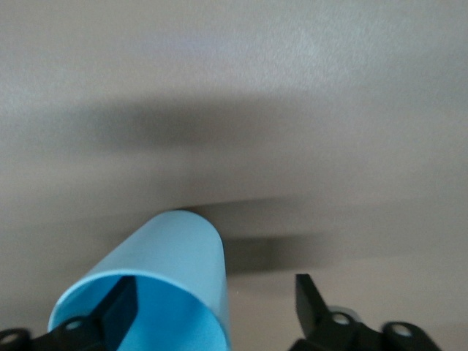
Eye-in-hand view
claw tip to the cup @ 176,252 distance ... 4.1cm
